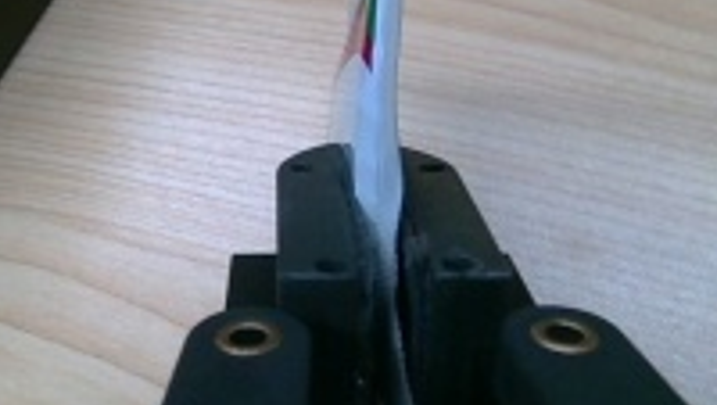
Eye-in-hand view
nearest to cam (pixel (578,284)|pixel (607,12)):
pixel (578,284)
pixel (313,1) depth:
197 millimeters
range to pixel (621,94):
169 millimeters
depth at pixel (521,12):
184 millimeters
depth to pixel (496,206):
161 millimeters
pixel (535,87) distance from lens:
174 millimeters
